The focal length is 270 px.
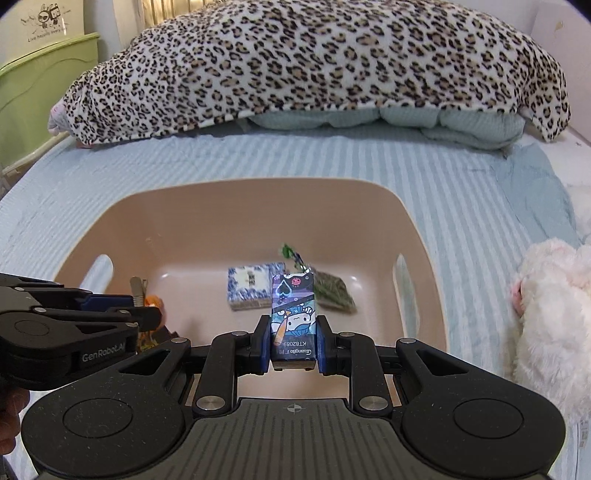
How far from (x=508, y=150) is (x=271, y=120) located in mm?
583

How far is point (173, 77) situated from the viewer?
49.1 cm

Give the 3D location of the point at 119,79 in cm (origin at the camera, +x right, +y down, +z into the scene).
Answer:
(-47.6, -49.6, 52.5)

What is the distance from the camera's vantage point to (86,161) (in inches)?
23.75

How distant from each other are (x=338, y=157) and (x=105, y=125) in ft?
2.167

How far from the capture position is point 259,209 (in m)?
0.266

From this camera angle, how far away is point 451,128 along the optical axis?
51.8 cm

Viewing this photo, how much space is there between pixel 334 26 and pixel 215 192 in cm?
43.3

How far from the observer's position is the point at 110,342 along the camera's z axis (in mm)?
110

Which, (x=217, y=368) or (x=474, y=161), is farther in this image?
(x=474, y=161)

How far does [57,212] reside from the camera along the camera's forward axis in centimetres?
43.6

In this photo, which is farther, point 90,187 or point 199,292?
point 90,187

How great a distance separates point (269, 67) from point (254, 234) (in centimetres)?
39.4

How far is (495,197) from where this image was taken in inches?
15.43

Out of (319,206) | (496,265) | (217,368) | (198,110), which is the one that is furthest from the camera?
(198,110)

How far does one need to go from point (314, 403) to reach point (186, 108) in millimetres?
667

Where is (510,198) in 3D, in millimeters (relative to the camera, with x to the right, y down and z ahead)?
(401, -114, 387)

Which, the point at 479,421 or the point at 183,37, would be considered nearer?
the point at 479,421

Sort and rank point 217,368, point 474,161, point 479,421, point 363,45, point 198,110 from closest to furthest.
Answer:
point 479,421
point 217,368
point 363,45
point 474,161
point 198,110

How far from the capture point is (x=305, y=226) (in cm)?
27.2

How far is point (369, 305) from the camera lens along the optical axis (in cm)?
27.2

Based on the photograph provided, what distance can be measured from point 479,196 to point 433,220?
140mm

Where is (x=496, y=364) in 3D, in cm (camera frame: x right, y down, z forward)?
(20.1, 10.4, 20.5)
